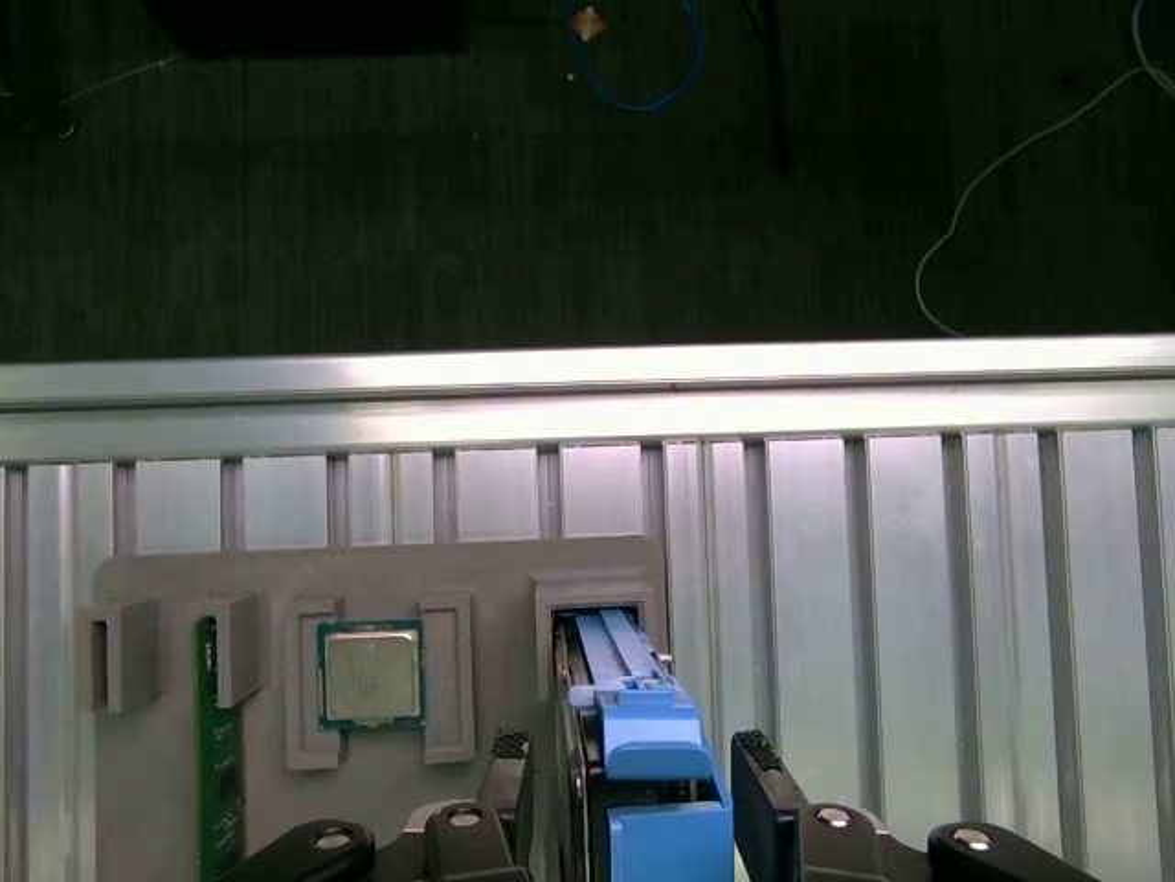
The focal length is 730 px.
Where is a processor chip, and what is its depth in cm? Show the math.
Pixel: (369, 660)
Edge pixels: (369, 622), (372, 727)
Apparent span = √((372 − 369)² + (727 − 622)²) = 105 px
Actual span ≈ 3.6 cm
Distance from the camera = focal length × actual span ÷ apparent span = 730 × 3.6 ÷ 105 = 25.0 cm
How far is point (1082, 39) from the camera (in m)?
1.18
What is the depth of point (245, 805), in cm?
25.5
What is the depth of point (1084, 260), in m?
1.16
